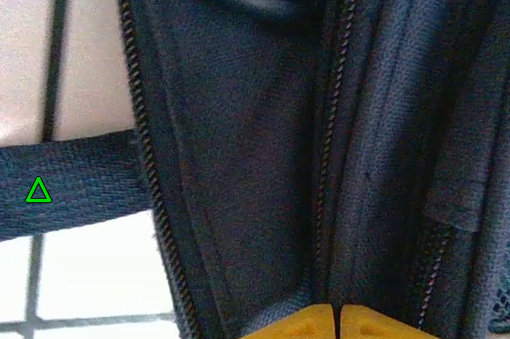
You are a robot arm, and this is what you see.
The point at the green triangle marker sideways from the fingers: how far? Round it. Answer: 7 cm to the left, roughly.
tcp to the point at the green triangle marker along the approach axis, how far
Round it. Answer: That'd be 3 cm.
